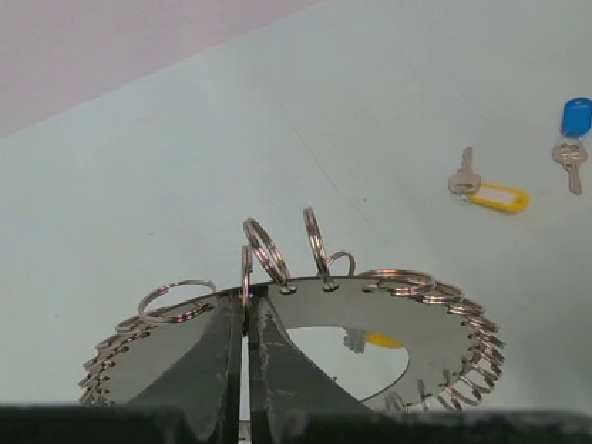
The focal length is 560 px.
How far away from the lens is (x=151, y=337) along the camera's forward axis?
162 millimetres

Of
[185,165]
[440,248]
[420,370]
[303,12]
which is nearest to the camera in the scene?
[420,370]

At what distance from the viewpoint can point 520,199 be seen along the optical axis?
18.41 inches

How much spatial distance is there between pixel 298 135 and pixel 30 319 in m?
0.313

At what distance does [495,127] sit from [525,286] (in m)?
0.167

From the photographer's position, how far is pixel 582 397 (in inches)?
14.88

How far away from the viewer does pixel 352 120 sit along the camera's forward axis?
1.863 ft

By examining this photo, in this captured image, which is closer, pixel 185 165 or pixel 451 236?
pixel 451 236

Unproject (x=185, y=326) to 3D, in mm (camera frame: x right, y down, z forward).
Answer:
(-32, 30, 158)

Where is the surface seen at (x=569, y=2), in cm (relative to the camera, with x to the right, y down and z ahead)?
(28.4, -22.9, 60.8)

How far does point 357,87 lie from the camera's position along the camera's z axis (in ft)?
1.950

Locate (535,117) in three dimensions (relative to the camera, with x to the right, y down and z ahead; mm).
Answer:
(218, -95, 527)

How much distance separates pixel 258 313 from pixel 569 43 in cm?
55.8

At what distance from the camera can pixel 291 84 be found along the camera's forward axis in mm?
616

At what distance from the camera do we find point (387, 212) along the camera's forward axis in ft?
1.621

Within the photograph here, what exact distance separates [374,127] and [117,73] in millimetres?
321

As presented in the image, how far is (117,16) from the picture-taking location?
61.0 cm

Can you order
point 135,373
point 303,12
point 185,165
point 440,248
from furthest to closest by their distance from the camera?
point 303,12 → point 185,165 → point 440,248 → point 135,373

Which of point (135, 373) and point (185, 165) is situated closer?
point (135, 373)

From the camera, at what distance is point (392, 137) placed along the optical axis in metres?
0.544

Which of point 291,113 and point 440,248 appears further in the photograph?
point 291,113

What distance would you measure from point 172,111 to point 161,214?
146mm

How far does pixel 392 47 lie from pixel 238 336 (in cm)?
56.0
